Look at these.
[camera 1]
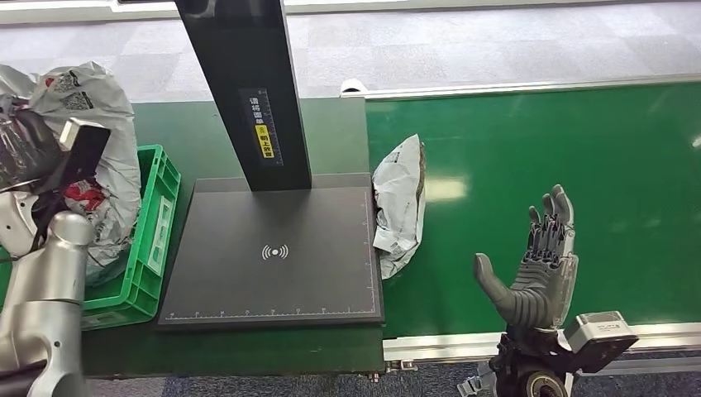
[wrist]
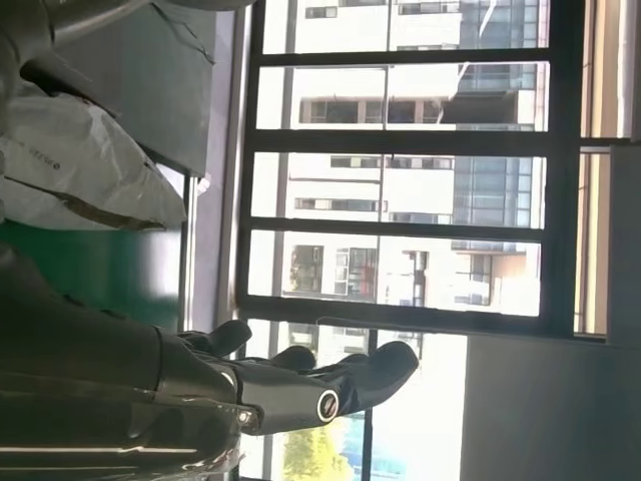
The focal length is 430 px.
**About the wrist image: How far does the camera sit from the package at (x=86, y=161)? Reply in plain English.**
The estimated depth of the package at (x=86, y=161) from the camera is 0.40 m.

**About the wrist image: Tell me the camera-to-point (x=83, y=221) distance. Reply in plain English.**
Point (x=83, y=221) lies at roughly 0.44 m from the camera.

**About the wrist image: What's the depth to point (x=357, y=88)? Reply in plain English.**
The distance between the lens and point (x=357, y=88) is 2.63 m.

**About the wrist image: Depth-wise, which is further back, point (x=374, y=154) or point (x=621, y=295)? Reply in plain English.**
Between point (x=621, y=295) and point (x=374, y=154), the one that lies farther from the camera is point (x=374, y=154).

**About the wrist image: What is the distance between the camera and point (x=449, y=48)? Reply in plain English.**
Seen from the camera, point (x=449, y=48) lies at a depth of 2.49 m.

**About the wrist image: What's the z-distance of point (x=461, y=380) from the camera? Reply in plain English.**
The z-distance from the camera to point (x=461, y=380) is 2.23 m.

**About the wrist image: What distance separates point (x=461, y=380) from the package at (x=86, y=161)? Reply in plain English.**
Point (x=461, y=380) and the package at (x=86, y=161) are 2.20 m apart.

